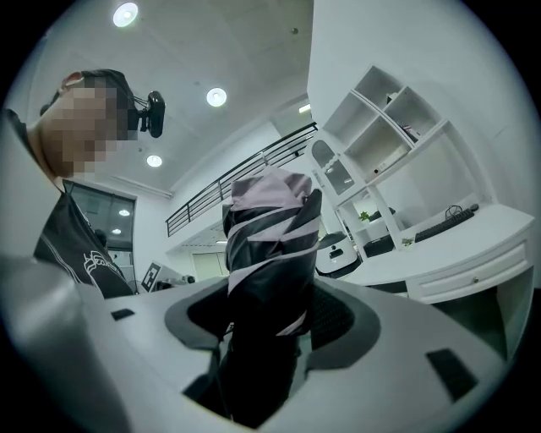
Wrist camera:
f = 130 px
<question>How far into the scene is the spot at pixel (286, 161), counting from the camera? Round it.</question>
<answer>2.9 meters.</answer>
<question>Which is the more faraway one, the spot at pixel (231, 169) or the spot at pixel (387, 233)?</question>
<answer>The spot at pixel (231, 169).</answer>
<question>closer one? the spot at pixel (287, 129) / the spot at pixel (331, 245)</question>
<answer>The spot at pixel (331, 245).</answer>
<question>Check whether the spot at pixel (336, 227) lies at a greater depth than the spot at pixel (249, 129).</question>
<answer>No.</answer>
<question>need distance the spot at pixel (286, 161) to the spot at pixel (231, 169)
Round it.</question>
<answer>1.6 meters.</answer>
